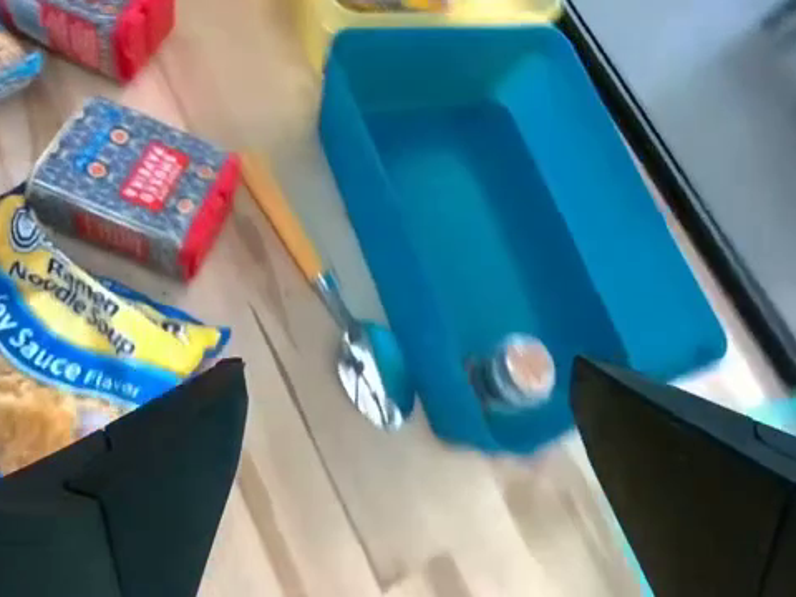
Which way along the image's horizontal axis does the metal spoon at (365, 367) need to go to meet the red-and-blue box at (135, 183)? Reply with left or right. Format: JSON
Answer:
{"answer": "left"}
In the image, should the metal spoon at (365, 367) move up or down to reach the red-and-blue box at (135, 183)? Format: JSON
Answer:
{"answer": "up"}
